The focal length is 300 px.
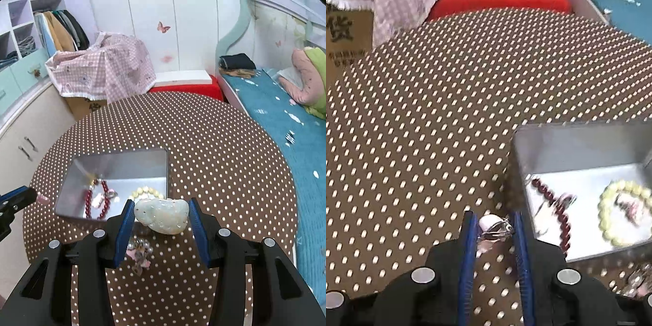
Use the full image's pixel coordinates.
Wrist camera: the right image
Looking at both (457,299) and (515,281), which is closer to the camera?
(457,299)

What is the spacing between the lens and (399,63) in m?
0.337

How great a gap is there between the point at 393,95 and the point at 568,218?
0.218 m

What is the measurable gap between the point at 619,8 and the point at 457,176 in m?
1.225

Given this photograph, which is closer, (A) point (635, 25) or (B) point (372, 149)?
(B) point (372, 149)

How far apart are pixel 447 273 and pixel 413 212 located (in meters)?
0.159

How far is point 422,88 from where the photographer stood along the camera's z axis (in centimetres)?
31.3

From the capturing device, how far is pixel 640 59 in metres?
0.380

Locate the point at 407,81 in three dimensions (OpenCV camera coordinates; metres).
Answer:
(-0.093, -0.092, 0.319)

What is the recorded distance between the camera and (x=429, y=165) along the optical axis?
0.851 ft

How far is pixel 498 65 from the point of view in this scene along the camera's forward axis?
34.4 centimetres

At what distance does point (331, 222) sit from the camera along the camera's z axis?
0.222 metres

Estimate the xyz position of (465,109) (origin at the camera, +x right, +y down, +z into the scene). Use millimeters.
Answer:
(-24, -54, 300)

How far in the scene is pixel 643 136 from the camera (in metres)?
0.228

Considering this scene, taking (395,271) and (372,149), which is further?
(372,149)

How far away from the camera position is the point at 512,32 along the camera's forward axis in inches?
15.21

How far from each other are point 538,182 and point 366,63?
254 millimetres
